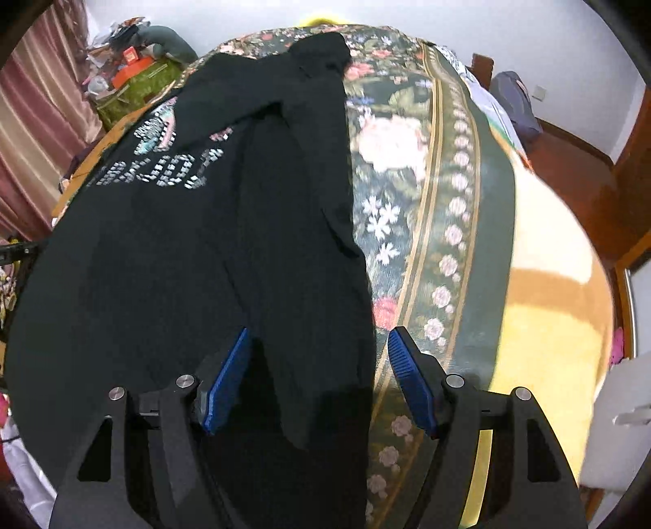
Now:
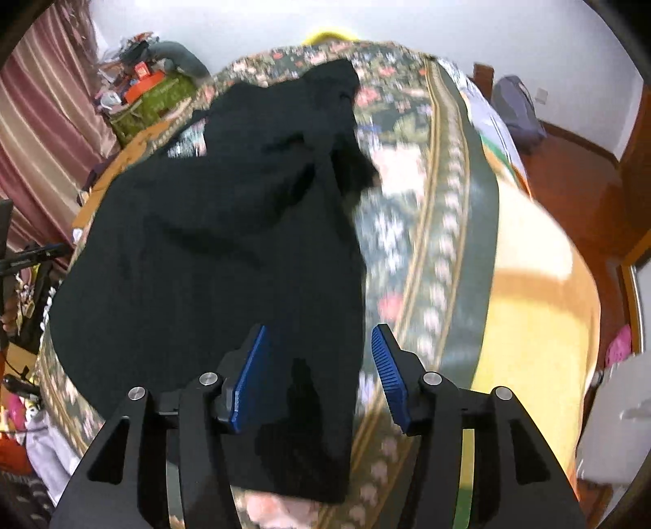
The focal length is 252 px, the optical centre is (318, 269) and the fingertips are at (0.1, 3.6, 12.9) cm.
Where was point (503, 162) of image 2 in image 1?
[511, 146]
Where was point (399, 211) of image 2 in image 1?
[395, 190]
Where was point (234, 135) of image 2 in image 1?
[206, 107]
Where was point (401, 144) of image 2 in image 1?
[398, 116]
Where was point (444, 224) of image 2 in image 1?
[450, 207]
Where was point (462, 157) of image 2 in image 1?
[469, 131]
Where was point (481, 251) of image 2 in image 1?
[495, 243]
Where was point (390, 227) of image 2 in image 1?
[383, 210]
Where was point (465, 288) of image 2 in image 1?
[476, 284]
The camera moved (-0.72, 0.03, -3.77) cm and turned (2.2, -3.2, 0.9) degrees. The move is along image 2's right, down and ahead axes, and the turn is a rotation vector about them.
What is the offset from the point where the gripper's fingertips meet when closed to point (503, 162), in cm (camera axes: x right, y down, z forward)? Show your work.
Same point in image 1: (511, 146)
Lens distortion: too large to triangulate
Depth: about 19.3 cm
Right of the camera: about 19.5 cm
Down from the camera: about -11.3 cm
Offset = (right, down, depth) - fingertips = (19.5, -11.3, 19.3) - (0.1, 3.6, 12.9) = (19.4, -14.9, 6.4) cm
If I closed now, would that point be between the fingertips? no
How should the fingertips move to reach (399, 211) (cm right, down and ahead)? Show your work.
Same point in image 1: (395, 190)
Lens distortion: too large to triangulate
Depth: about 18.1 cm
Right of the camera: about 6.1 cm
Down from the camera: about -4.4 cm
Offset = (right, down, depth) - fingertips = (6.1, -4.4, 18.1) - (0.1, 3.6, 12.9) = (6.0, -8.0, 5.2) cm
If I closed now, would that point be between the fingertips? no
